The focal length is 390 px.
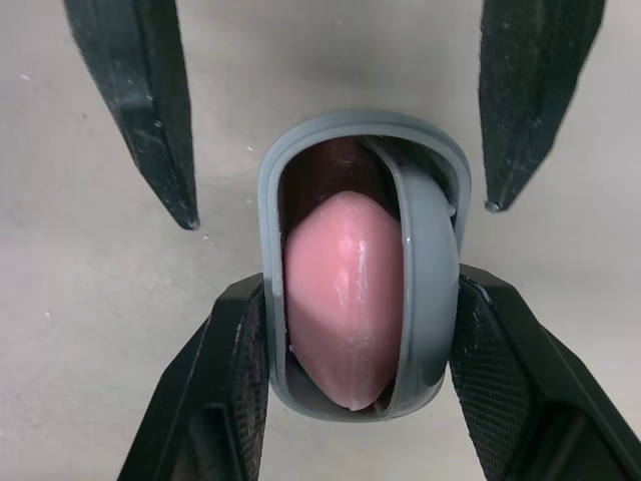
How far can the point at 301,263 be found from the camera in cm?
7.5

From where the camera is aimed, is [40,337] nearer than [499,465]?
No

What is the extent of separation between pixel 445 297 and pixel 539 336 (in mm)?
16

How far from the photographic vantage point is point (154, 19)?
0.061m

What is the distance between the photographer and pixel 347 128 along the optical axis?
0.237 feet

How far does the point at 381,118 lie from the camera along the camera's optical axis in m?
0.077

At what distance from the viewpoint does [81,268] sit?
147mm

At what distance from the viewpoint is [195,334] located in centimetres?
6.9

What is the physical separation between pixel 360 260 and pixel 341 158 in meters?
0.024

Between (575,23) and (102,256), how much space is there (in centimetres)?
15.5

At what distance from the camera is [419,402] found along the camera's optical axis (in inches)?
3.14

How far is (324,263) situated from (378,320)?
0.014m

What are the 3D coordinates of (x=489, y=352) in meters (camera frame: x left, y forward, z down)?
(-0.029, 0.068, 0.019)

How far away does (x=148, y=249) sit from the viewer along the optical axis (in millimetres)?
148

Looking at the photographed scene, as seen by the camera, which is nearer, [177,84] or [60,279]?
[177,84]

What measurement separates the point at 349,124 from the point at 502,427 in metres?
0.059

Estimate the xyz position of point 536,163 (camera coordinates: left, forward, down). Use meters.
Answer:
(-0.041, 0.075, -0.015)

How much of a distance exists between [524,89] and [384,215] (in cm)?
3.5

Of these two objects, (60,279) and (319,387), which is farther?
(60,279)

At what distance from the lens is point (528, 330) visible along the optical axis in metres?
0.065

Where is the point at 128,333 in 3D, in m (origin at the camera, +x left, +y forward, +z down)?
(0.076, 0.152, 0.036)
